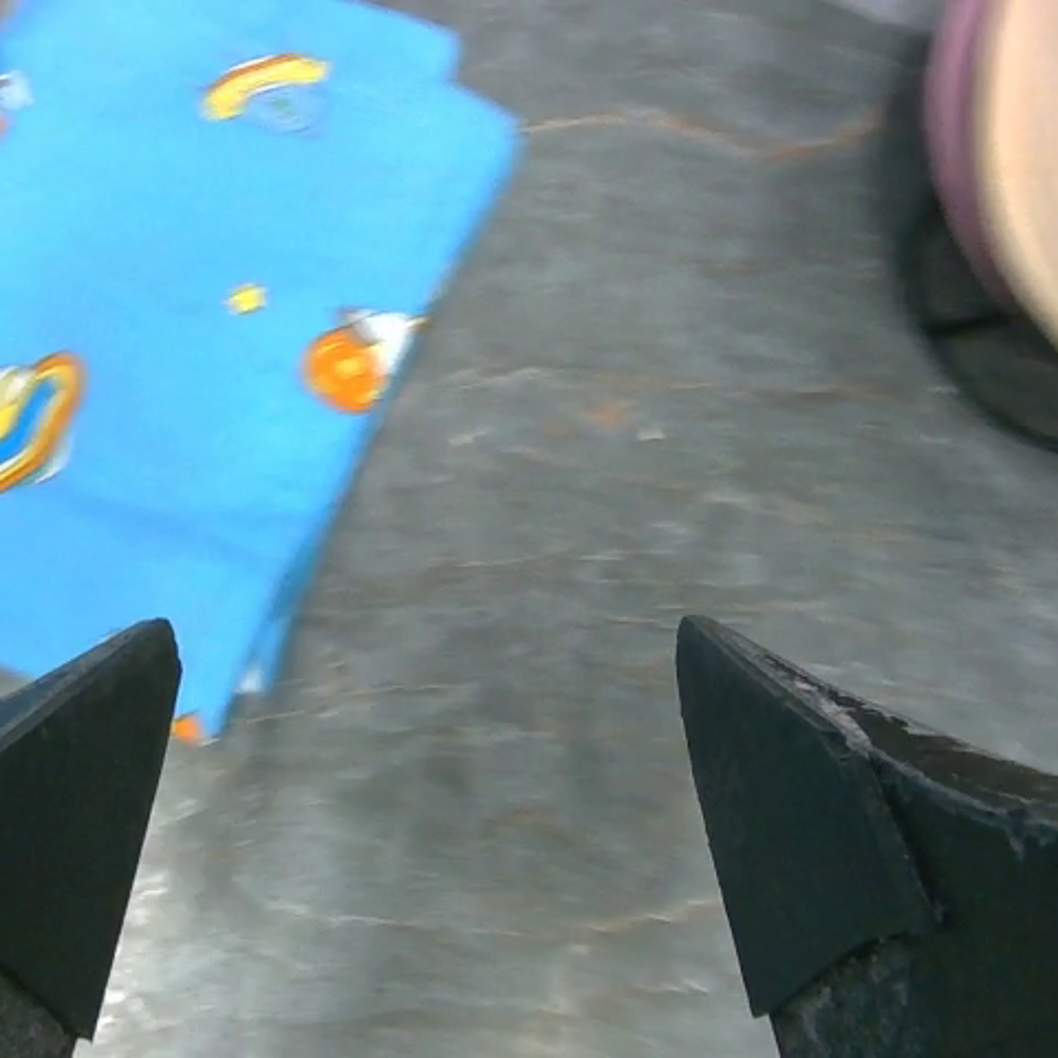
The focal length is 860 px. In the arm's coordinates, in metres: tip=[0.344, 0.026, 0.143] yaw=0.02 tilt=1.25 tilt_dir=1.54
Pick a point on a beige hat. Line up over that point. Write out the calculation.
Beige hat: at (1052, 109)
Going straight down, the gripper lands at: (361, 735)
Gap right in the image ~ 0.201 m
Gap up in the image ~ 0.180 m
Image right, in the arm's axes = (cos(yaw), sin(yaw)) = (cos(0.02), sin(0.02)) = (1.000, 0.020)
Image up, in the arm's axes = (-sin(yaw), cos(yaw)) = (-0.020, 1.000)
Move = gap right * image right + gap up * image up = 0.201 * (1.000, 0.020) + 0.180 * (-0.020, 1.000) = (0.197, 0.184) m
New position = tip + move = (0.344, 0.026) + (0.197, 0.184) = (0.541, 0.210) m
Distance to move = sqrt(0.197**2 + 0.184**2) = 0.270 m
Already lined up (within 0.02 m)? 0.270 >= 0.02, so no
